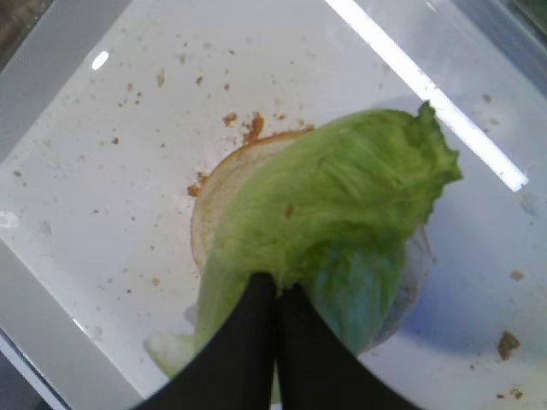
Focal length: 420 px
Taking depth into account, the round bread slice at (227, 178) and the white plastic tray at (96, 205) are 2.8in apart.
